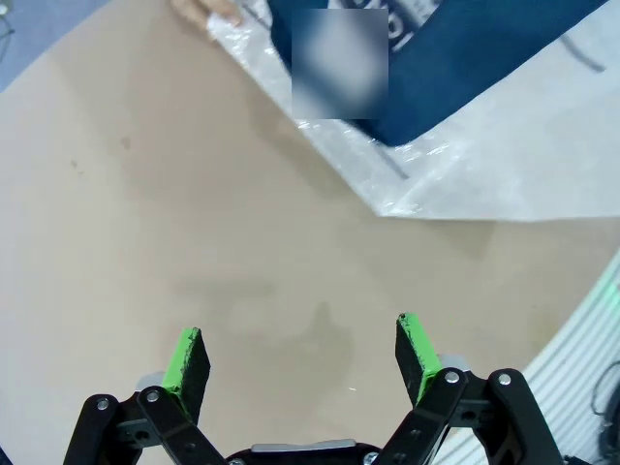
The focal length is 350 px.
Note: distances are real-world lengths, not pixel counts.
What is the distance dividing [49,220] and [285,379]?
267 mm

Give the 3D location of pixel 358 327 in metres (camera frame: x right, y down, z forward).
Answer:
(0.036, 0.065, 0.289)

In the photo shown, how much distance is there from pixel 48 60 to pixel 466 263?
1.653 ft

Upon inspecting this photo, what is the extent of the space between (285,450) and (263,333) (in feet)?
0.670

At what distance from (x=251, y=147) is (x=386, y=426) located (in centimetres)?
27.6

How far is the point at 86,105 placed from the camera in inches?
10.88

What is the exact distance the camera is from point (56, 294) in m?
0.262

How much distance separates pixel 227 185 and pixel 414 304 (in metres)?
0.191

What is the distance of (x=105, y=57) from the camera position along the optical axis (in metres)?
0.281

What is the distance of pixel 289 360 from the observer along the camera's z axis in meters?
0.281

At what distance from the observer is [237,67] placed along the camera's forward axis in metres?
0.293

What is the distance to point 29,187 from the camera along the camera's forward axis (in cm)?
26.5

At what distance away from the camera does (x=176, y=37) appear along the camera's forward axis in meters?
0.289

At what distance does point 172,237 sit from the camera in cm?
27.8

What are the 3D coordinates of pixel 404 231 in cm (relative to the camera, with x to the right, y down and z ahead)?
(7.6, -1.7, 29.8)

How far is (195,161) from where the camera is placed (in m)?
0.284

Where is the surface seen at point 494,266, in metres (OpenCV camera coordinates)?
(0.170, 0.016, 0.305)

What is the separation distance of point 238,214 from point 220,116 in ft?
0.301
